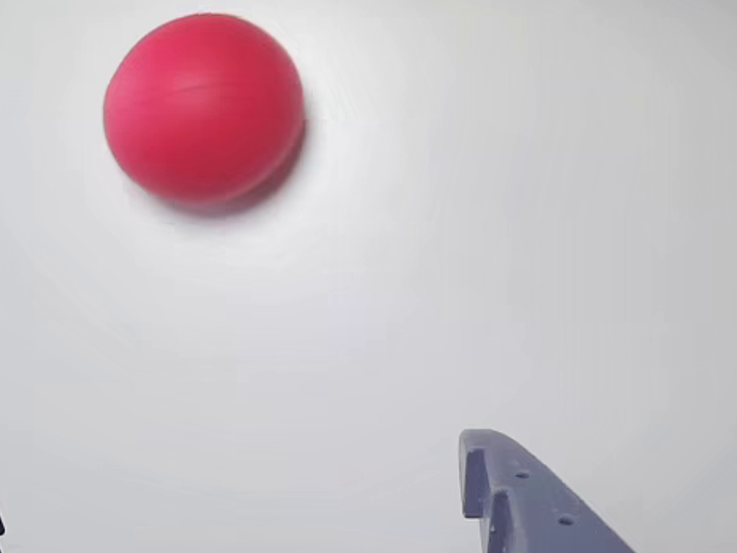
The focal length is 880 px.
Question: At which pixel can you see a red ball, and how far away, in centimetres?
Answer: (205, 107), 22.7 centimetres

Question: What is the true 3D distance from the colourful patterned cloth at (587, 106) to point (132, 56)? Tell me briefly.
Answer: I don't see a colourful patterned cloth.

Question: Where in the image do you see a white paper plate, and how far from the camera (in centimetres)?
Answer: I can't tell, because I don't see any white paper plate.

